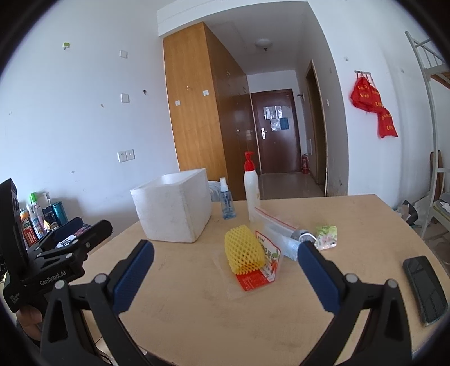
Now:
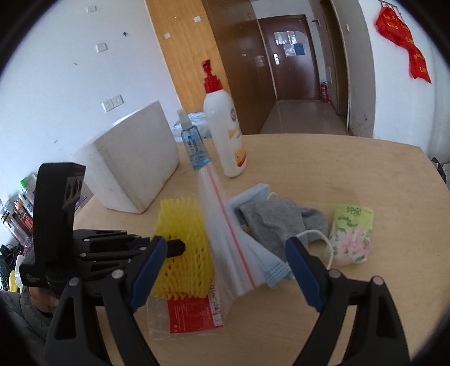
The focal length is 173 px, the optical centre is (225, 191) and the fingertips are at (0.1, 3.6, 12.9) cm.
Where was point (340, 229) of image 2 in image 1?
[320, 234]
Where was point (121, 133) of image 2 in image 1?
[192, 184]
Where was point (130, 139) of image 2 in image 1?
[195, 189]
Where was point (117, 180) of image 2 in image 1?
[186, 214]
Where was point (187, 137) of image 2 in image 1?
[225, 196]
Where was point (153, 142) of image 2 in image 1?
[202, 196]
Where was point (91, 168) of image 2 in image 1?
[159, 203]
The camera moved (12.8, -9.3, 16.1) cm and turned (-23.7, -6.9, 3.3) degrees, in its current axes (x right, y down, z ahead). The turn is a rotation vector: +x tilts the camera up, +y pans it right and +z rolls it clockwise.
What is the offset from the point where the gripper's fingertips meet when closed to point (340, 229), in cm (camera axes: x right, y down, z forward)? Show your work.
Same point in image 1: (320, 234)
Lens distortion: large, but it mostly cancels out here
With the camera's turn undone = (320, 234) rotated by (23.7, 6.9, -3.3) degrees = (349, 155)
Disparity in y = 155 - 229 = -74 px
Pixels from centre = 155 - 191 = -36 px
Depth = (focal length × move down - pixels from centre × move ahead) / disparity = (173 × (-9.3) - (-36) × 16.1) / (-74) = (-1608.9 - (-579.6)) / (-74) = -1029.3 / (-74) = 13.9 cm
Right of the camera ≈ 11.3 cm
Down from the camera ≈ 3.7 cm
From the fingertips = (right, down, depth) - fingertips = (11.3, 3.7, 13.9) - (0.1, 3.6, 12.9) = (11.2, 0.1, 1.0) cm
Would closing now pinch that exact spot? no
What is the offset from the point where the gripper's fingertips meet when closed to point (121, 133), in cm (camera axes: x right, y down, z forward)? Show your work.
Same point in image 1: (192, 184)
Lens distortion: too large to triangulate
Estimated depth ≈ 23.4 cm
Right of the camera ≈ -16.9 cm
Down from the camera ≈ -9.5 cm
From the fingertips = (right, down, depth) - fingertips = (-16.9, -9.5, 23.4) - (0.1, 3.6, 12.9) = (-17.0, -13.1, 10.5) cm
Would closing now pinch that exact spot? no
